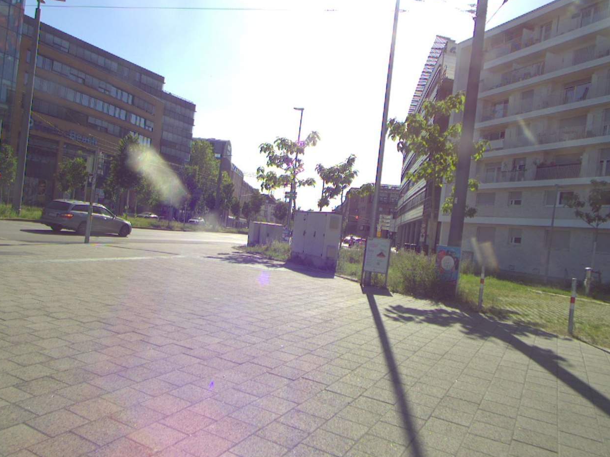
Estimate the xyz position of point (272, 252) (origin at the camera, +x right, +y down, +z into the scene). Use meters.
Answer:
(-1.57, 1.08, 22.56)

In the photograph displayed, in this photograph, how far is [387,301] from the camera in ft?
34.2

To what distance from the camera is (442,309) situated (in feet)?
33.3

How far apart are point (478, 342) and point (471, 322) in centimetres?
191

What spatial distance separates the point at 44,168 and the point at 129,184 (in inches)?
1830

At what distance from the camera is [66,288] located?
7606 mm

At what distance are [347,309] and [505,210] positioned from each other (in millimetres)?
38591

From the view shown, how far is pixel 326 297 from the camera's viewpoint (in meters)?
9.97

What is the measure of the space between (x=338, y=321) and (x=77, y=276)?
508cm

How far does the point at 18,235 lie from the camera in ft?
58.7

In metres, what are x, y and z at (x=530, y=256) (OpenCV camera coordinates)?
(18.24, 2.21, 41.32)

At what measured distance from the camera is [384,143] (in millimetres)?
13084

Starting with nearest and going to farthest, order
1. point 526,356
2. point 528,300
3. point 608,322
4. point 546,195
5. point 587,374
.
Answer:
point 587,374
point 526,356
point 608,322
point 528,300
point 546,195

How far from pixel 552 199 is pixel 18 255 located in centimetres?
3878

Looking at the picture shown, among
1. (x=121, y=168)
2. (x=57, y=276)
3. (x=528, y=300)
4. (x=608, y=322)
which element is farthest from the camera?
(x=121, y=168)

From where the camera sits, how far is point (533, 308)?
12475 mm

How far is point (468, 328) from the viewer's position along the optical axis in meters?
8.18

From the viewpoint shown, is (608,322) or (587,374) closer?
(587,374)

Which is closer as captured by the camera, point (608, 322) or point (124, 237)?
point (608, 322)

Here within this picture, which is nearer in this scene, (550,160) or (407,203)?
(550,160)

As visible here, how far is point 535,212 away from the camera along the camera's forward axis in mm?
40727

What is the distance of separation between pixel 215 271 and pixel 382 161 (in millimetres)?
5188

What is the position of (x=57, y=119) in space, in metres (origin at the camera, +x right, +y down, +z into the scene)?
(-38.37, -16.34, 72.84)
